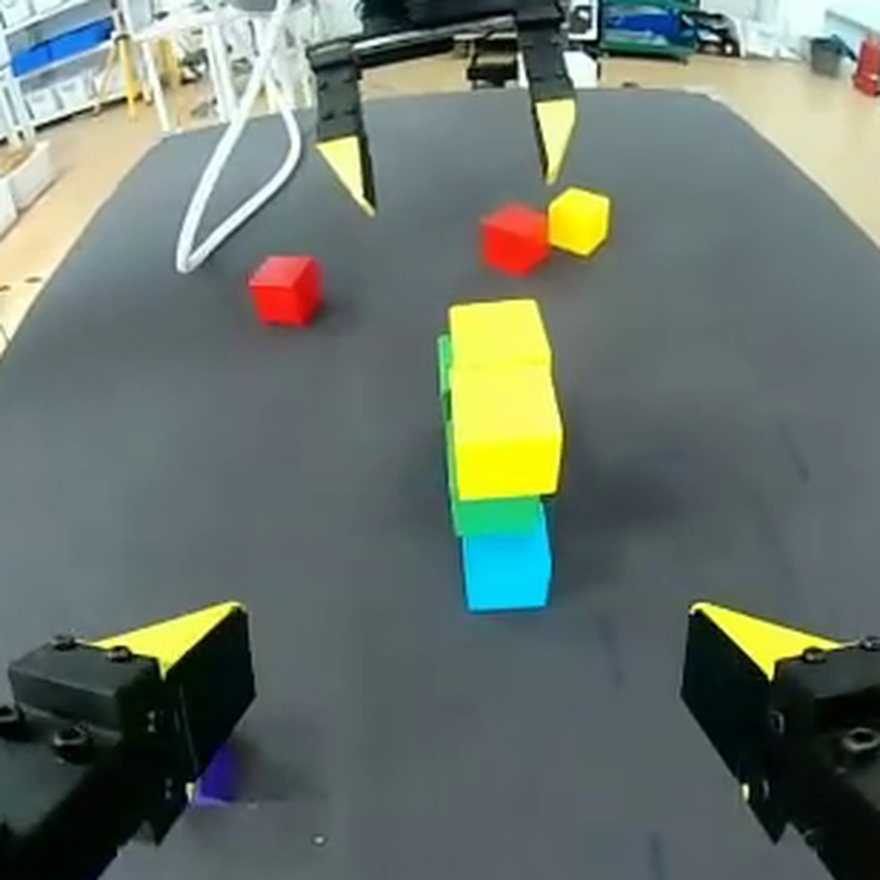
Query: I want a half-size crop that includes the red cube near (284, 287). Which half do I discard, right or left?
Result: Right
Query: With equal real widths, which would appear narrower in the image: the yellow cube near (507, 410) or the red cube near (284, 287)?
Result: The red cube
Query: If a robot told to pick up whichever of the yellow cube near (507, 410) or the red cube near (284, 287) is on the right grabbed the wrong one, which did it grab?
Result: The red cube
